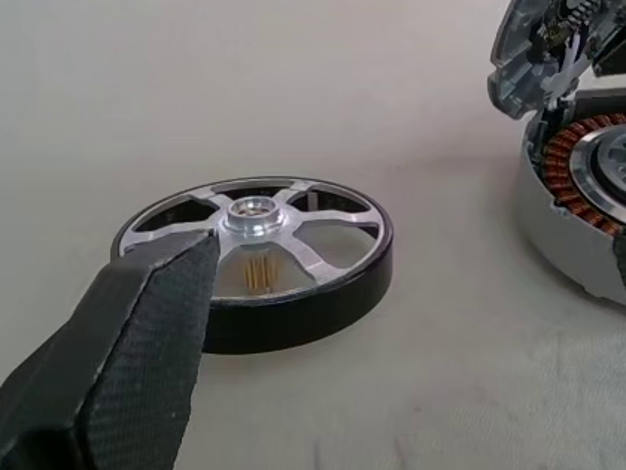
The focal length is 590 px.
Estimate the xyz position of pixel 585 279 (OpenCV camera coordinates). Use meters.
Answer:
(0.090, 0.015, 0.187)

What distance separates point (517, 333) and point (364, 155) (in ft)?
0.331

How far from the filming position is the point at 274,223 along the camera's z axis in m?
0.178

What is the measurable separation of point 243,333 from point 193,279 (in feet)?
0.205

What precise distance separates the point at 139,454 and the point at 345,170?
17.9 cm

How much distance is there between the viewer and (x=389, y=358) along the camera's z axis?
0.178 m

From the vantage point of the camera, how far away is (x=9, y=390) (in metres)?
0.064

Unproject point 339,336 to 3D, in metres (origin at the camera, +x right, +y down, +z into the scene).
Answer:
(0.009, 0.032, 0.186)

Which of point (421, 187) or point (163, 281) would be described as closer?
point (163, 281)

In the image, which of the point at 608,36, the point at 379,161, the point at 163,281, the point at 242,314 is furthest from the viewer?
the point at 379,161

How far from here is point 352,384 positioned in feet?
0.569

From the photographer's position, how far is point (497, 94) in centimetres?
18.1

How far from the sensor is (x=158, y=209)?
0.192 metres

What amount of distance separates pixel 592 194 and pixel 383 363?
8.9cm

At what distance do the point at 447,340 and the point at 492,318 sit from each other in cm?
1.8

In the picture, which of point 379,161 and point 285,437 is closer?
point 285,437

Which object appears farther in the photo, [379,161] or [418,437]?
[379,161]

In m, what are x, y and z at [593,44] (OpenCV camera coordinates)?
(0.099, -0.067, 0.194)

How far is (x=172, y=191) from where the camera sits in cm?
23.6

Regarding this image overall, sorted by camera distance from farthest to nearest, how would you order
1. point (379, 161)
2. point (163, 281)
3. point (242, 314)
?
point (379, 161) > point (242, 314) > point (163, 281)

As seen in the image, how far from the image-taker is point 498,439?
0.158 meters

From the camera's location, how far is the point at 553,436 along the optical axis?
158 millimetres

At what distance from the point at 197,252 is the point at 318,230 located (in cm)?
9.9
